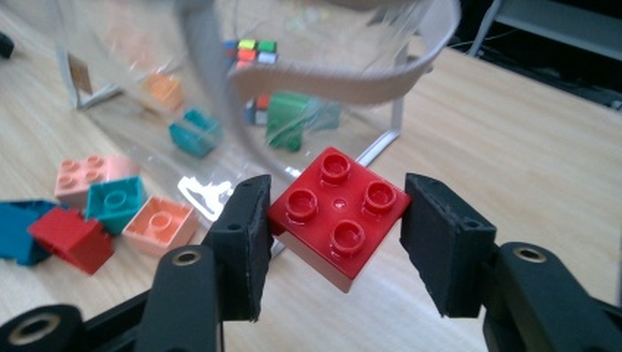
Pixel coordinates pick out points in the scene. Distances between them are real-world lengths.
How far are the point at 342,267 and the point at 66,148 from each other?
0.930ft

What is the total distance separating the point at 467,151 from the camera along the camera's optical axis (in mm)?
308

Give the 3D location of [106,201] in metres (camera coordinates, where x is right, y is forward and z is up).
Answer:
(-0.134, 0.209, -0.016)

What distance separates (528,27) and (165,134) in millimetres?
1918

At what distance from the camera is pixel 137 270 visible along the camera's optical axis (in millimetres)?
201

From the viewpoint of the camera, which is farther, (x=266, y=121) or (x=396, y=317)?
(x=266, y=121)

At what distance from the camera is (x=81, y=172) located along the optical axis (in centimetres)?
22.5

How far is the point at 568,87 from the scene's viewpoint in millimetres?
1700

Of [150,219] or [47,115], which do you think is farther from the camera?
[47,115]

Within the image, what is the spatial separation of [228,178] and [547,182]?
0.938 feet

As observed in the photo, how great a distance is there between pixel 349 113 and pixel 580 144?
0.25m

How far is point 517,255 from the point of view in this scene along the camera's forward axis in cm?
6.4

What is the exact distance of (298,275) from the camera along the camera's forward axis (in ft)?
0.69

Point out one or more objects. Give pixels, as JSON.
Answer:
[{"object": "red brick", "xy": [338, 213]}]

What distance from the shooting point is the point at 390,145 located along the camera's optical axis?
30.3cm

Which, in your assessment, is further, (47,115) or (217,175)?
(47,115)

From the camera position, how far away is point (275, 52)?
29.1 cm

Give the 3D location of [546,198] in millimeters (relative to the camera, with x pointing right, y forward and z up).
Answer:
(207, 276, -19)
